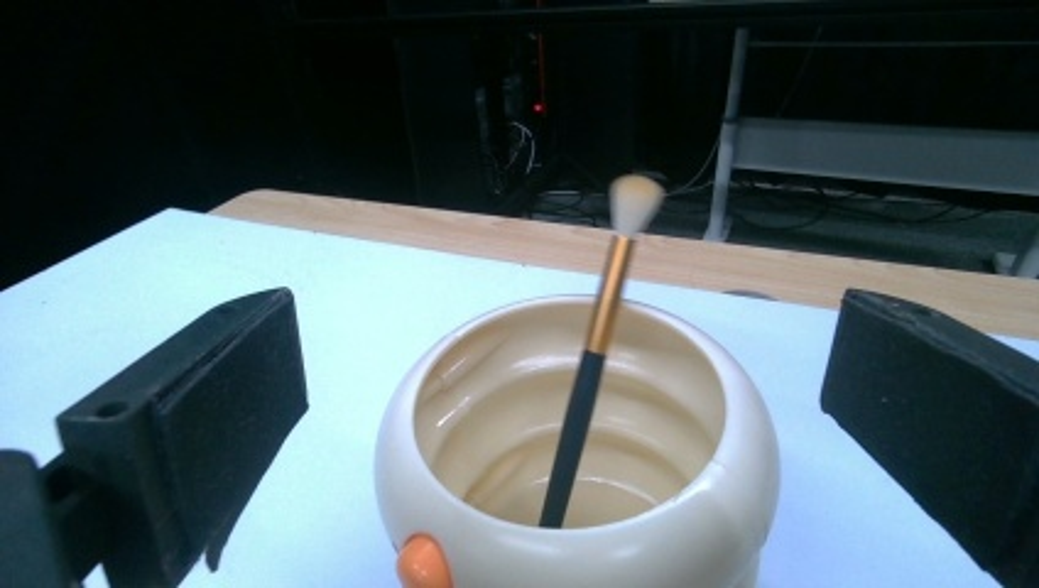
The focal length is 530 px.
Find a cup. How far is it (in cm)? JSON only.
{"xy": [687, 503], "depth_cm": 10.7}
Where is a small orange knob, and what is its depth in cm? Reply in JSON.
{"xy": [417, 557], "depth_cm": 10.8}
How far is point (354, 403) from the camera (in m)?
0.282
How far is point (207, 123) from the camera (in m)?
1.210
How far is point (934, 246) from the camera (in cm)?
156.9
